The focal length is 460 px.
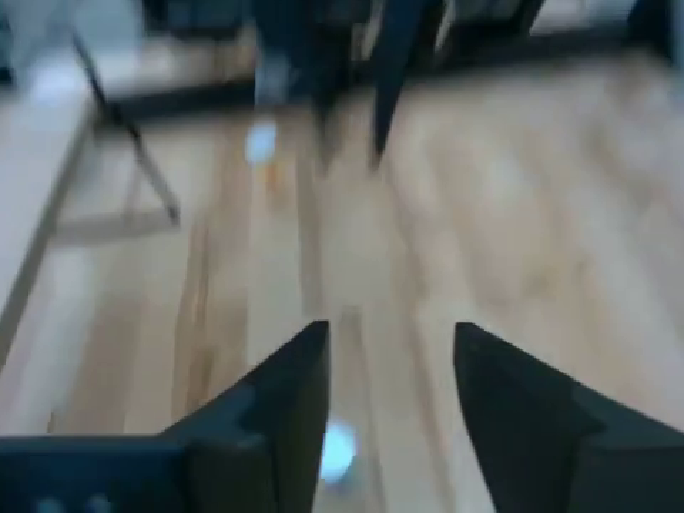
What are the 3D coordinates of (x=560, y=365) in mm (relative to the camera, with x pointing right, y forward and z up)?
(151, 314, -75)

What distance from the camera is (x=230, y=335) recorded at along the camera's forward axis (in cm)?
35.8

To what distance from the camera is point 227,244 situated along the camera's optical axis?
41.3 centimetres

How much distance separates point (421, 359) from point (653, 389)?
15.3 centimetres

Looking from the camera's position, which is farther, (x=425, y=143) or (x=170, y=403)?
(x=425, y=143)

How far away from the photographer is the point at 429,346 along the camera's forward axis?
13.15 inches

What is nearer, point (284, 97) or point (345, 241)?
point (345, 241)

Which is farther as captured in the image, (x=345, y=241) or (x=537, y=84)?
(x=537, y=84)

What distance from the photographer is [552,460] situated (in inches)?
2.47

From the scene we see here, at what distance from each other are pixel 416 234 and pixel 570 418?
1.114 feet

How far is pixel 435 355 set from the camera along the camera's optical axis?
329 millimetres

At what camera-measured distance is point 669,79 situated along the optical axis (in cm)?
48.3

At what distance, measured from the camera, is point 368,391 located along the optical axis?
31.9 cm

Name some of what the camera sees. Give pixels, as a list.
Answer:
- cap (337, 449)

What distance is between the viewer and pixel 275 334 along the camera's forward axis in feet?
1.16

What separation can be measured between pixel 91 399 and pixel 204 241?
0.508 feet

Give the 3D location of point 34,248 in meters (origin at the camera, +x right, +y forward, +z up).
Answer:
(-0.159, 0.240, 0.004)

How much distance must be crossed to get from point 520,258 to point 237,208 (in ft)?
0.84
